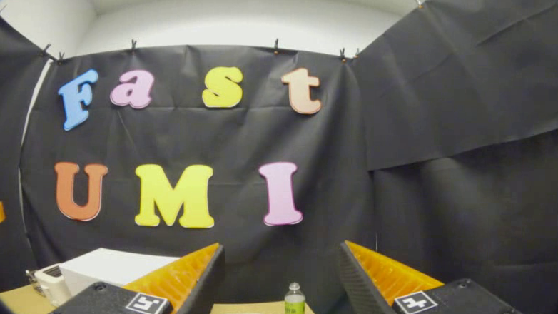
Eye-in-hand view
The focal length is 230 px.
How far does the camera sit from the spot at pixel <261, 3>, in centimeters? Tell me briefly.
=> Approximately 152.3 centimeters.
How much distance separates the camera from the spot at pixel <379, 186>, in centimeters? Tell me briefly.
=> Around 95.7 centimeters.
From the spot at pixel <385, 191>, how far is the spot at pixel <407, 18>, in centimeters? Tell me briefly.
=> Close to 93.6 centimeters.
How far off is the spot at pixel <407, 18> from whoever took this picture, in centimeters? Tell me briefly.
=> Around 75.5 centimeters.
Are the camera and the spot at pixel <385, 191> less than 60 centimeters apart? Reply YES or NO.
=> NO.
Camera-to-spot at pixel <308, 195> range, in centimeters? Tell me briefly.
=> About 98.7 centimeters.
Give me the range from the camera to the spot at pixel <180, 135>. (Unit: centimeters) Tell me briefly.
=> 94.6 centimeters or so.
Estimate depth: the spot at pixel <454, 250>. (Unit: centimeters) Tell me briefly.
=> Approximately 54.9 centimeters.
